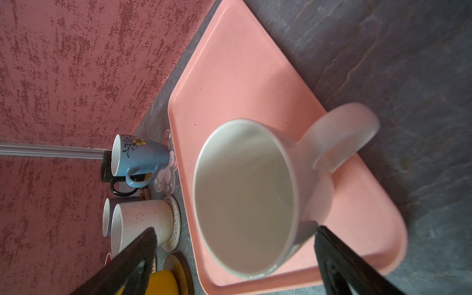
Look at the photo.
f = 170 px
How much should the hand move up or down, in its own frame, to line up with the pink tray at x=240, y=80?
The TCP, moving up or down in the gripper's own frame to center on the pink tray at x=240, y=80, needs to go 5.4 centimeters up.

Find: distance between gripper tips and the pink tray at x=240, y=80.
It's 20.9 centimeters.

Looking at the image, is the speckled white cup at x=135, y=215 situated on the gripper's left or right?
left

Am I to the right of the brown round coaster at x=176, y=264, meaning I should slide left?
Yes

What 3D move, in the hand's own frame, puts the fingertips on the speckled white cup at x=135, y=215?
The fingertips will meet the speckled white cup at x=135, y=215 after a gripper-frame move of 17.2 centimeters to the left, 15.4 centimeters down and 15.0 centimeters forward.

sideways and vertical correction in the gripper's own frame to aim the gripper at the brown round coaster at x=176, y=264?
Move 10.5 centimeters to the left and 24.5 centimeters down.

